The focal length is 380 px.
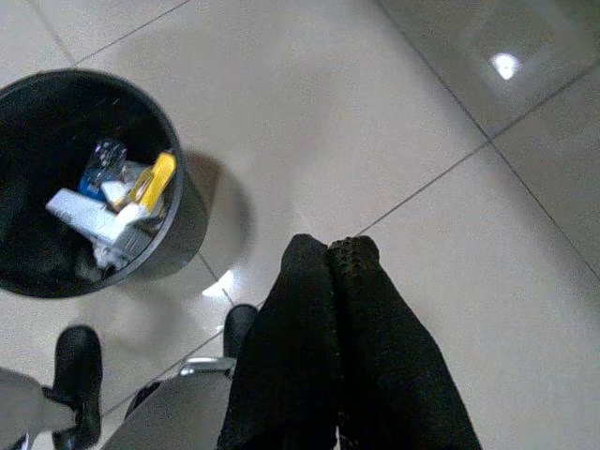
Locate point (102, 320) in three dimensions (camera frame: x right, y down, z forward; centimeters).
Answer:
(-31.5, 16.1, 60.0)

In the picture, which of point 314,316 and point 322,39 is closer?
point 314,316

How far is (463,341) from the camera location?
616 mm

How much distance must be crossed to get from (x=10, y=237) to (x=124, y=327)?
214mm

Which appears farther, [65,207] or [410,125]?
[410,125]

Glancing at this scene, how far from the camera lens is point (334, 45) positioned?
0.697 m

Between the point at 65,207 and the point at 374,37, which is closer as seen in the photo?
the point at 65,207

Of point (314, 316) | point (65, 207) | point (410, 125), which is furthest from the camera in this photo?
point (410, 125)

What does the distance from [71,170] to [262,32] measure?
0.409m

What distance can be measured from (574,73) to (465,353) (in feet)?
1.852

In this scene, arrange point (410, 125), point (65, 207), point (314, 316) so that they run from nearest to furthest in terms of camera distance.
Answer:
point (314, 316), point (65, 207), point (410, 125)

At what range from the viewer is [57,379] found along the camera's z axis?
55.2cm

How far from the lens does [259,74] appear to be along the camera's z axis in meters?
0.682

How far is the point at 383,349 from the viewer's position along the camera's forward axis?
60mm

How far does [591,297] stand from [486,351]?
20.8 centimetres

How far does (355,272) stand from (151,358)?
0.609m

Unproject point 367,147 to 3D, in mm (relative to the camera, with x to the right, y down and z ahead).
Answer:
(119, -127, 667)

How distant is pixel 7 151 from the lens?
18.43 inches

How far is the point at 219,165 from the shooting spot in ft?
2.137

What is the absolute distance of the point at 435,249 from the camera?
25.27 inches

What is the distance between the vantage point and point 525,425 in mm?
599

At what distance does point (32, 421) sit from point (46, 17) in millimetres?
669

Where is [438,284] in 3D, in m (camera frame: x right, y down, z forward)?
(0.232, 0.109, 0.632)
